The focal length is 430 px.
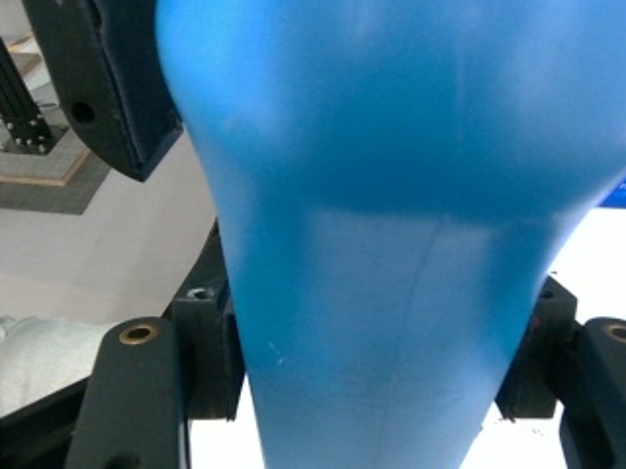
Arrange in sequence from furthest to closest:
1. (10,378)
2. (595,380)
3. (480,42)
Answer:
1. (10,378)
2. (595,380)
3. (480,42)

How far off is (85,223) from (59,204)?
137 mm

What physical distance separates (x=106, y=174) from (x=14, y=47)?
45.78 inches

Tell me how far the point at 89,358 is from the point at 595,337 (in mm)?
439

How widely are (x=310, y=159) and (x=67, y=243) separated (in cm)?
136.0

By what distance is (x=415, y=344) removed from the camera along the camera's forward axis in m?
0.060

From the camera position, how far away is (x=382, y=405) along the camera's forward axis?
0.070 metres

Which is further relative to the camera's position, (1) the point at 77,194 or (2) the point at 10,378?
(1) the point at 77,194

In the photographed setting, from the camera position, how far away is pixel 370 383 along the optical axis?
6.6cm

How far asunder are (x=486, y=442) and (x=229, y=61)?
0.271 metres

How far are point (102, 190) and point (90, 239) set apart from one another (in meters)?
0.213

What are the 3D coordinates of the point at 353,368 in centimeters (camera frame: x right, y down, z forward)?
(0.6, 2.0, 6.4)

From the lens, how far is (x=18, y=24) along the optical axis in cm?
220.4

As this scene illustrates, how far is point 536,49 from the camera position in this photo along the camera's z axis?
37 millimetres

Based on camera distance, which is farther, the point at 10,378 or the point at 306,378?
the point at 10,378

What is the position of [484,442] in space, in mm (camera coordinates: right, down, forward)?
(100, 122, 247)

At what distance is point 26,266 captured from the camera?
1148mm

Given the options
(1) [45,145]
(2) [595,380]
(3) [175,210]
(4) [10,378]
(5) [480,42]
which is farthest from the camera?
(1) [45,145]

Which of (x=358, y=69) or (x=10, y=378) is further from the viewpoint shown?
(x=10, y=378)

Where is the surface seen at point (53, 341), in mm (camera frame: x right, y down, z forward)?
(-257, 106, 421)

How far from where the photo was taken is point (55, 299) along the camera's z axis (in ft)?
3.548

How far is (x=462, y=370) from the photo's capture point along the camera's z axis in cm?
6.6

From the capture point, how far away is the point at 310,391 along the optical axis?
0.231 feet
